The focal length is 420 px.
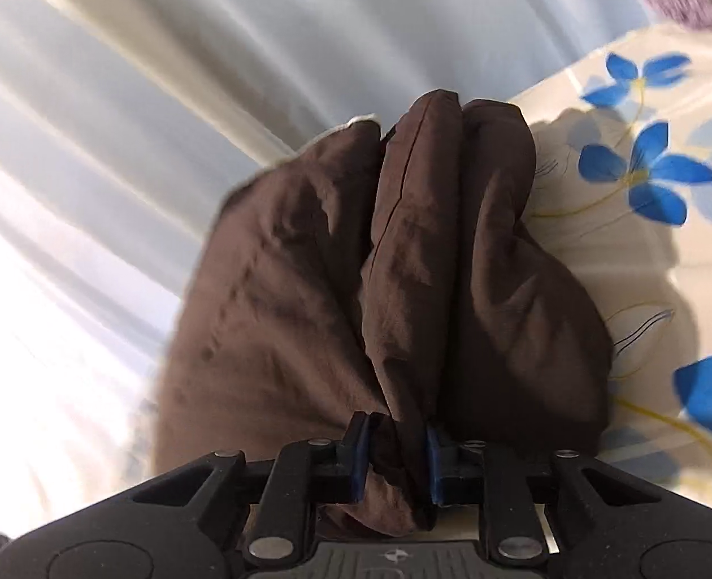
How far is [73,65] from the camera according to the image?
1.685 ft

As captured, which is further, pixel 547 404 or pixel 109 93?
pixel 109 93

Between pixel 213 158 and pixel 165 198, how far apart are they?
4.85 inches

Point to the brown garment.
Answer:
(380, 281)

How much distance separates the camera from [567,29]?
17.60 inches

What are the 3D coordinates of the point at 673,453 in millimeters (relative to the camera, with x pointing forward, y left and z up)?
(122, -124, -62)

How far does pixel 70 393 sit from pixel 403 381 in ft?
3.375

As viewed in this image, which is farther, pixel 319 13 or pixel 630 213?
pixel 319 13

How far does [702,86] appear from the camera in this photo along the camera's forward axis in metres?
0.198

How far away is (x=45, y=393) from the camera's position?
81.3 centimetres

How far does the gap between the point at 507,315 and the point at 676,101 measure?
229mm

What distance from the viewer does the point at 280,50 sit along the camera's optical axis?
52.8cm

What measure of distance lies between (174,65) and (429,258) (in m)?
0.562

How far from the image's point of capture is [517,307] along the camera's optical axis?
157 millimetres

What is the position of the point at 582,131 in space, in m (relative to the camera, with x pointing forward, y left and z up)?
(0.284, -0.176, 0.129)

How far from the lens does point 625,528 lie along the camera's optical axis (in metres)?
0.049

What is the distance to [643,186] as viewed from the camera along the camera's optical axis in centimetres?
20.9
